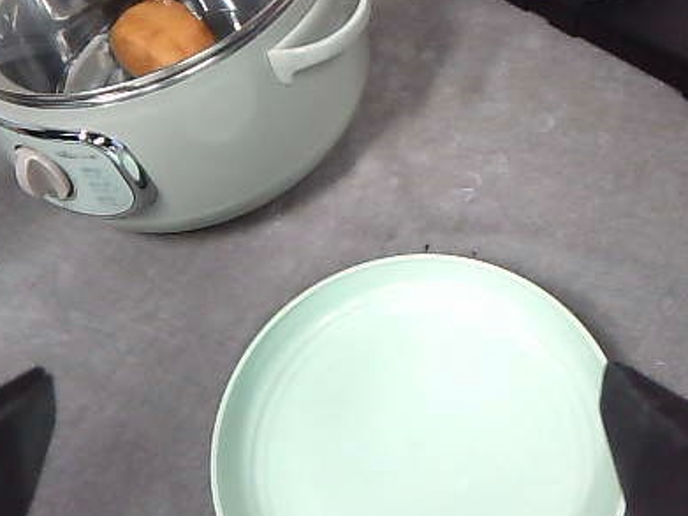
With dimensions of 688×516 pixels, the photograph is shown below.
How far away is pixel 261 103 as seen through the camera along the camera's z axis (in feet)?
1.42

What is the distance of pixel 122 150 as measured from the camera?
428 millimetres

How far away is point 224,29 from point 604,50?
10.34 inches

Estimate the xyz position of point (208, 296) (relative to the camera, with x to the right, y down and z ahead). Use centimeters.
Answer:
(-8.4, 2.4, 49.2)

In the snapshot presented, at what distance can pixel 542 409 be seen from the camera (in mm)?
402

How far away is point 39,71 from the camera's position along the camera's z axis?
514mm

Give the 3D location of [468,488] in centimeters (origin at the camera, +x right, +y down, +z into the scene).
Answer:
(5.9, 10.9, 38.9)

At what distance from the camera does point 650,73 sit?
511 mm

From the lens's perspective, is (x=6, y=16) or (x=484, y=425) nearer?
(x=484, y=425)

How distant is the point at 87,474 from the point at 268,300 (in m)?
0.14

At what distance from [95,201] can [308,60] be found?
152mm

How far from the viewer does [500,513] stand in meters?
0.38

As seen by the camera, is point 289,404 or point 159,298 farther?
point 159,298

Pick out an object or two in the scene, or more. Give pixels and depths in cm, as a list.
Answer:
- green plate (419, 441): 40.7 cm
- steamer (192, 117): 42.0 cm
- potato (164, 36): 48.9 cm

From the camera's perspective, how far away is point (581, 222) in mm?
463

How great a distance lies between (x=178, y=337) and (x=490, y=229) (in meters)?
0.20

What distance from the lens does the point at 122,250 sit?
528 millimetres

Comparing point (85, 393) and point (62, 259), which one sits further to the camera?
point (62, 259)
